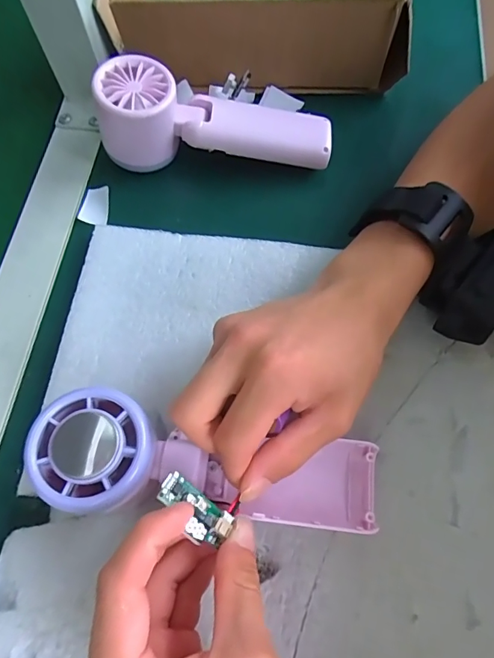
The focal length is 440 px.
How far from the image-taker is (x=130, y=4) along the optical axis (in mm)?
297

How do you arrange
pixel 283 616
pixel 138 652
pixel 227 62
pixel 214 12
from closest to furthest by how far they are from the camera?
pixel 138 652
pixel 283 616
pixel 214 12
pixel 227 62

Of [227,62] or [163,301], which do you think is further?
[227,62]

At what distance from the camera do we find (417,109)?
351mm

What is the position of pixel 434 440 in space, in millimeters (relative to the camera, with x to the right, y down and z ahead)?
(106, 63, 249)

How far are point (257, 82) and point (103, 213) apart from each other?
0.163 metres

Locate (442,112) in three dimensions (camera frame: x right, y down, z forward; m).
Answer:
(0.155, -0.172, 0.352)

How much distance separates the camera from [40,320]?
0.960 ft

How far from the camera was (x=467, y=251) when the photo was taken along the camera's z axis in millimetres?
257

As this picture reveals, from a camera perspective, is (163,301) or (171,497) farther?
(163,301)

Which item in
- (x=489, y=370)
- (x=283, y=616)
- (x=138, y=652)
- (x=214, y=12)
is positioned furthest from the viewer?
(x=214, y=12)

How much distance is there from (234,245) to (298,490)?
159 mm

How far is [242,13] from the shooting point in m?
0.299

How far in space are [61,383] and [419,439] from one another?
21.2 centimetres

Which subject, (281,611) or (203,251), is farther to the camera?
(203,251)

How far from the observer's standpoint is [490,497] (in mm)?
237

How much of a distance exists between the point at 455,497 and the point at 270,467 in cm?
11.3

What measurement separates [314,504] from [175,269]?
168mm

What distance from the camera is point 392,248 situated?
244 mm

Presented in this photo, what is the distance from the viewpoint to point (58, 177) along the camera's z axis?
1.125ft

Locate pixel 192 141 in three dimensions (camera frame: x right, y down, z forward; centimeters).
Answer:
(-3.9, -13.3, 31.3)

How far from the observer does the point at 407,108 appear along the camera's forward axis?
13.73 inches

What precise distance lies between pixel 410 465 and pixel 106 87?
0.984ft
